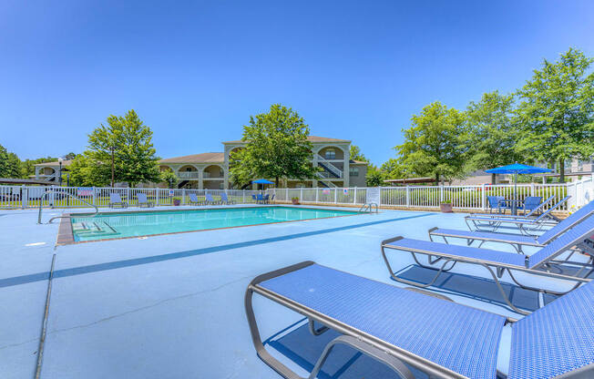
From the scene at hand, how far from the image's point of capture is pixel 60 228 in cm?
610

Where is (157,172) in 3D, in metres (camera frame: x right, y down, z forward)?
(-15.14, -1.82, 25.72)

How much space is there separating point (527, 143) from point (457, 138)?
19.4 feet

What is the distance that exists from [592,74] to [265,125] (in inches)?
984

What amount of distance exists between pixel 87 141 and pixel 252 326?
30.4 metres

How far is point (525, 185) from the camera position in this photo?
10008 mm

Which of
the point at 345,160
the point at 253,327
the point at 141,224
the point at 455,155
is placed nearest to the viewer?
the point at 253,327

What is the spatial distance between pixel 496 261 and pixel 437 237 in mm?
3321

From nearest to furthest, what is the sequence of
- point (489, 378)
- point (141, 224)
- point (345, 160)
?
point (489, 378) < point (141, 224) < point (345, 160)

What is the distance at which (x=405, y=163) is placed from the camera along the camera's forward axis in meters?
25.0

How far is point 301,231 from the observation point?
5992 millimetres

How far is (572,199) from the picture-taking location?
8562 millimetres

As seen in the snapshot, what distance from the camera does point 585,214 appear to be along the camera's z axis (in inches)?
93.9

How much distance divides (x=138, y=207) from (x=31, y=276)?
1366 centimetres

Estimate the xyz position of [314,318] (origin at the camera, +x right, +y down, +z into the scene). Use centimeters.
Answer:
(8, 62, 113)

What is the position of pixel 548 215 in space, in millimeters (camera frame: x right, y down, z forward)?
(5593, 576, 5273)

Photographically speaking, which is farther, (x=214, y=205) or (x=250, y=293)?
(x=214, y=205)

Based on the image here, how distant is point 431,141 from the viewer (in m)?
24.2

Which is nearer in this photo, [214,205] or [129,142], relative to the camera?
[214,205]

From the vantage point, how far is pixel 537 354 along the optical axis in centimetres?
82

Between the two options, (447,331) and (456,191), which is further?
(456,191)

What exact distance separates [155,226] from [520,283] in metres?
9.34

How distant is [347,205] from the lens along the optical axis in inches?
643
